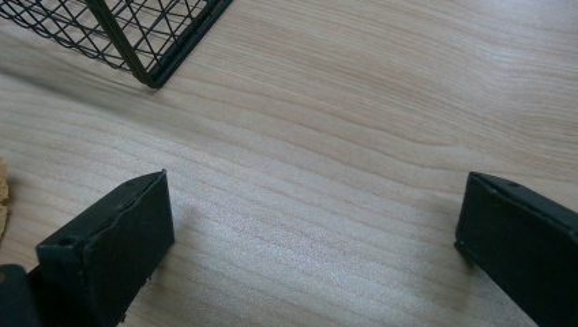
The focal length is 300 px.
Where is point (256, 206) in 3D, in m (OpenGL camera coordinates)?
(-0.010, -0.014, -0.101)

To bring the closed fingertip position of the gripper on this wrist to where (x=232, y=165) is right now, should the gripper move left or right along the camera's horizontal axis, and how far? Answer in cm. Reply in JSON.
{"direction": "left", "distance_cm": 2.9}

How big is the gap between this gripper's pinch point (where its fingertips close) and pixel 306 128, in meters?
0.022

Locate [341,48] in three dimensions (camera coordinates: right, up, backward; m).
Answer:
(0.024, 0.053, -0.134)

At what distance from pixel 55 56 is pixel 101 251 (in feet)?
0.398

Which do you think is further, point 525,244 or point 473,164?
point 473,164

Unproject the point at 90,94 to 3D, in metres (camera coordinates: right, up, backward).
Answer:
(-0.082, 0.029, -0.122)

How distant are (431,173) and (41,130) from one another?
0.149 m

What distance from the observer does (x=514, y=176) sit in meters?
0.106

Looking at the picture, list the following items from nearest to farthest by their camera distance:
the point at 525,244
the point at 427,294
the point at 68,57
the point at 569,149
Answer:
the point at 525,244 < the point at 427,294 < the point at 569,149 < the point at 68,57

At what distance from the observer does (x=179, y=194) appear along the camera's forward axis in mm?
103

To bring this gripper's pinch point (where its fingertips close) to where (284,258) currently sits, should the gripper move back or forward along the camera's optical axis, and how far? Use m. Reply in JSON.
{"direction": "back", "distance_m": 0.019}

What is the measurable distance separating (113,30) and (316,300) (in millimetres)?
106

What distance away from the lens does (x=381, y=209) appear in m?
0.100

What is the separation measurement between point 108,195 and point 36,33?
12.3cm

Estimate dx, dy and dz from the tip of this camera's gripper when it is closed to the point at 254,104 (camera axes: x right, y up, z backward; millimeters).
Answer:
(-23, 33, -7)

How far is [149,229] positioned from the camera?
7.3 cm

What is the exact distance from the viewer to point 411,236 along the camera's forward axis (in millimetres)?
96

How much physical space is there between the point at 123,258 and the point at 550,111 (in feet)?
0.516

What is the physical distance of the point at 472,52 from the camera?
0.436ft

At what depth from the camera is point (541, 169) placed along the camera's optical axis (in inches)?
4.21

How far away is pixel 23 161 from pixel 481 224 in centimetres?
15.2

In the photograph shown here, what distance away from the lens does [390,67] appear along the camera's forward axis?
0.129 m

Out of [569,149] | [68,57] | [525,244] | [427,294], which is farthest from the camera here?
[68,57]

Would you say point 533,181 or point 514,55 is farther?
point 514,55

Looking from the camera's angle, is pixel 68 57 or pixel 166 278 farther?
pixel 68 57

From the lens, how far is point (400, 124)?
115 millimetres
